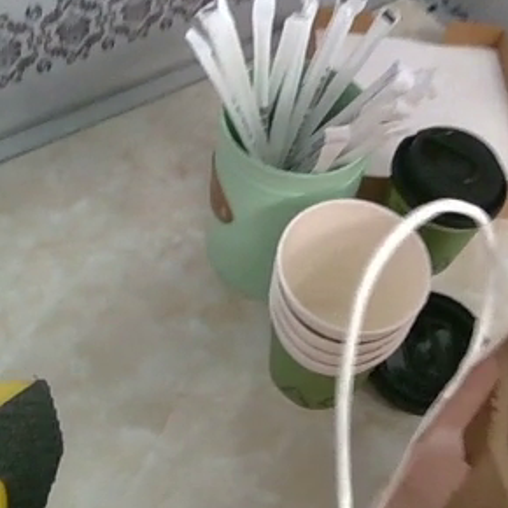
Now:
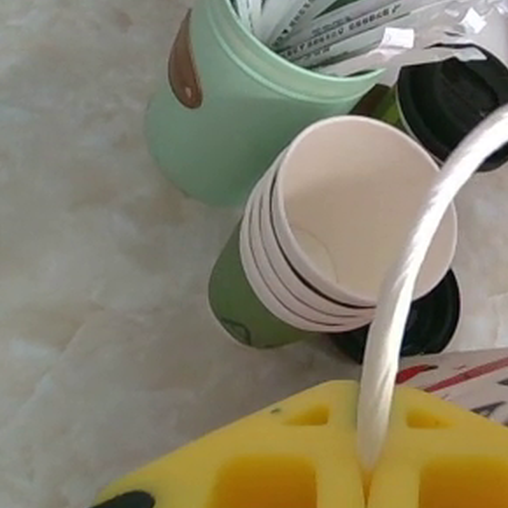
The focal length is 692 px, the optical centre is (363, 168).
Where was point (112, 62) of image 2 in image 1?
[177, 204]
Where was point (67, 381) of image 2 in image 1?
[166, 455]
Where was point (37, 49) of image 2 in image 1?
[119, 206]
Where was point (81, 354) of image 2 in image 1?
[175, 433]
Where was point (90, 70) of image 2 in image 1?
[160, 214]
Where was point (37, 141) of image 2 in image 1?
[126, 274]
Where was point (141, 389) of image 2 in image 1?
[225, 456]
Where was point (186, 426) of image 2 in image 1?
[266, 483]
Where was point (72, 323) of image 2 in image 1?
[166, 409]
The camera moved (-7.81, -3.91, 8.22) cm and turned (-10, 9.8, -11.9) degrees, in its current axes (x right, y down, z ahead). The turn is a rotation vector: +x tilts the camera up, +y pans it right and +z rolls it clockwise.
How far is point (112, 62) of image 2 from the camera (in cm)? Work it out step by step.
In image 1: (177, 204)
Lens distortion: small
With the camera's turn undone = (177, 204) rotated by (10, -9.8, 11.9) degrees = (49, 26)
Disparity in x = 49 - 112 = -63 px
Pixels from centre = 49 - 363 = -314 px
Depth = (focal length · move right - pixels from centre · move ahead) / disparity = (692 · (-7.81) - (-314) · 8.22) / (-63) = (-5404.52 - (-2581.08)) / (-63) = -2823.44 / (-63) = 44.8 cm
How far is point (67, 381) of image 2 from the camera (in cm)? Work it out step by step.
In image 1: (166, 455)
Lens distortion: small
With the camera's turn undone = (166, 455) rotated by (10, -9.8, 11.9) degrees = (0, 278)
Disparity in y = 278 - 381 = -103 px
Pixels from centre = 278 - 168 = 110 px
Depth = (focal length · move down - pixels from centre · move ahead) / disparity = (692 · (-3.91) - 110 · 8.22) / (-103) = (-2705.72 - 904.2) / (-103) = -3609.92 / (-103) = 35.0 cm
